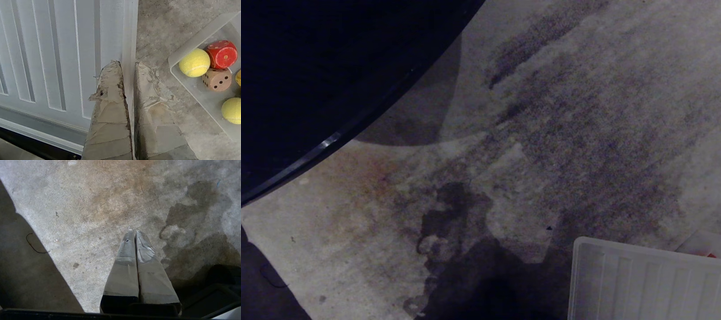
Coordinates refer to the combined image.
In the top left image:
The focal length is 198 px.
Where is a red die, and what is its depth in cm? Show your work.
Location: (221, 54)
Endpoints: (218, 41), (227, 68)
Size in the image = sqrt((227 - 218)^2 + (68 - 41)^2) = 28 px
Real size: about 6.3 cm
Depth = focal length * real size / size in the image = 198 * 6.3 / 28 = 44.5 cm
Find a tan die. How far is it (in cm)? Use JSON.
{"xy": [217, 79], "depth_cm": 43.6}
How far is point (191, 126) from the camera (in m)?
0.545
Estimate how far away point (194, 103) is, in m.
0.517
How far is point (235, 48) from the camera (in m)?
0.413
